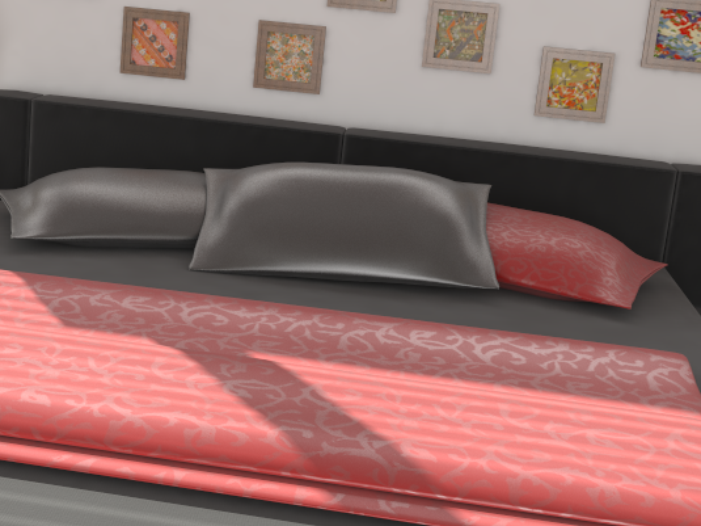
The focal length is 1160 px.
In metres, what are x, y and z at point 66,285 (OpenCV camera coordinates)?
(-0.58, 0.05, 2.33)

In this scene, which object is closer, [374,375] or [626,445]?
[626,445]

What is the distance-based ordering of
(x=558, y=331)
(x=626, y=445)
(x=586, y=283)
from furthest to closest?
(x=586, y=283) → (x=558, y=331) → (x=626, y=445)

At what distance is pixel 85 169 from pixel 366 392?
132cm

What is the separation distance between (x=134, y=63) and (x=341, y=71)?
629 mm

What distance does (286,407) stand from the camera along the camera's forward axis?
5.91 ft

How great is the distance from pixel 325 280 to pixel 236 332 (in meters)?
0.56

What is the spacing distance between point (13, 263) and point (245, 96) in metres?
1.11

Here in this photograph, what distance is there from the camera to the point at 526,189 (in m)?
3.27

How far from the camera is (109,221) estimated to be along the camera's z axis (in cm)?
275

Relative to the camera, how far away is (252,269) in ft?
8.77

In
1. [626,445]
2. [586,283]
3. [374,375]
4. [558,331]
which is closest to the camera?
[626,445]

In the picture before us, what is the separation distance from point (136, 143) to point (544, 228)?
1.21 metres

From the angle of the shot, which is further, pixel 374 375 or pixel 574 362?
pixel 574 362

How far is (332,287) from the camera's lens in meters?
2.67

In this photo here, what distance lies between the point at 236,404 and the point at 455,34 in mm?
1869

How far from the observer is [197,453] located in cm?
163

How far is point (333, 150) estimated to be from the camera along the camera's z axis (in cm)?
329

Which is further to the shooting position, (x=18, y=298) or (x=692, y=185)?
(x=692, y=185)

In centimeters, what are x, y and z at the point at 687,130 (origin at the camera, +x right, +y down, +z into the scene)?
(96, -38, 339)

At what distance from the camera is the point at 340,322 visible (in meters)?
2.29

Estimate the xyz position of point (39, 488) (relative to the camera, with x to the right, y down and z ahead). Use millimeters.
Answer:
(-418, 303, 1554)

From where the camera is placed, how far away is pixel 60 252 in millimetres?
2704
